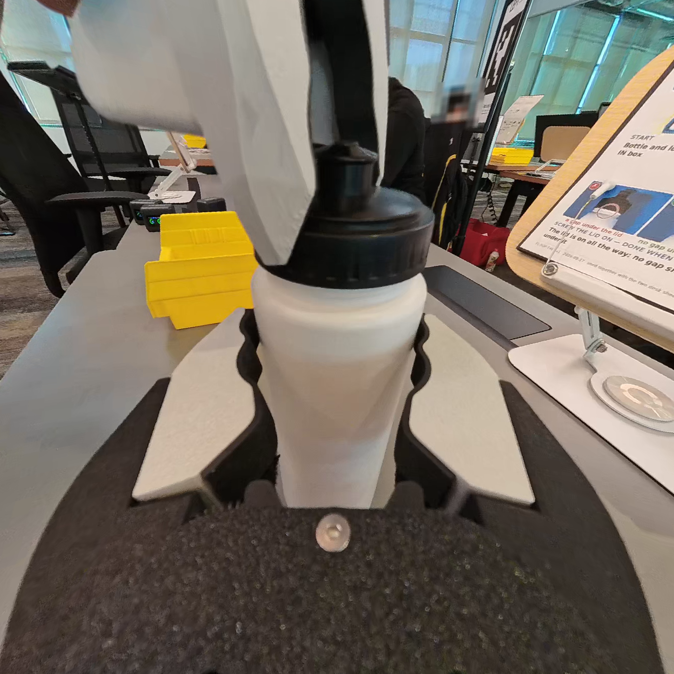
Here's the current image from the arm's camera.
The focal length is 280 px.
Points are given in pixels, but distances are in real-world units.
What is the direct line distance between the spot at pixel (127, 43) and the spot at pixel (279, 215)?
Between the spot at pixel (127, 43) and the spot at pixel (279, 215), the distance is 47mm.
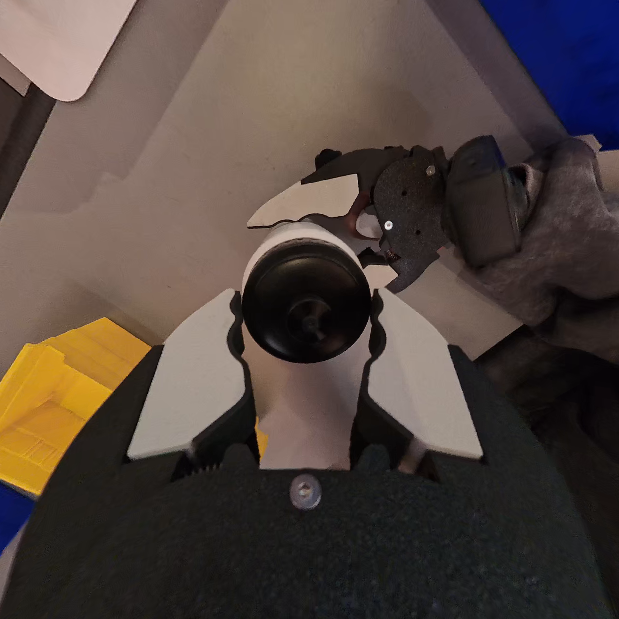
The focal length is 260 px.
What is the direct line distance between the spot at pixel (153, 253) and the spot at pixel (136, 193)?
Between the spot at pixel (153, 253) and the spot at pixel (136, 193), the distance is 68mm.
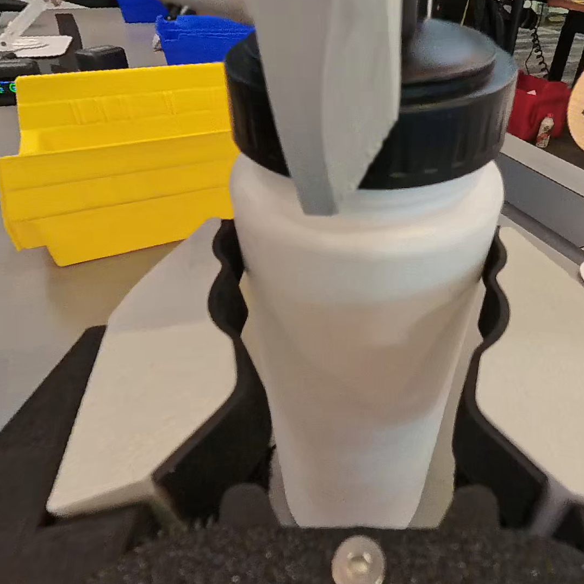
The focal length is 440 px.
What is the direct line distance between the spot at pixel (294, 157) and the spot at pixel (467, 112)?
Between the spot at pixel (294, 157) and the spot at pixel (467, 112), the distance is 36mm.
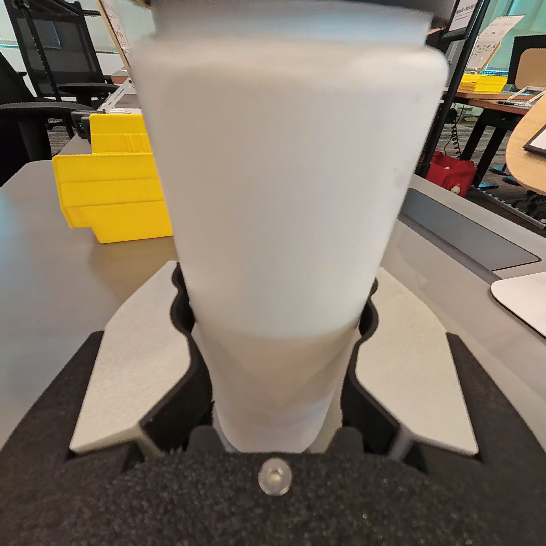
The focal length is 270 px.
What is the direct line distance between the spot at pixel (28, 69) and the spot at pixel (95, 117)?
Between the spot at pixel (28, 69) and the spot at pixel (95, 117), the distance is 2433mm.
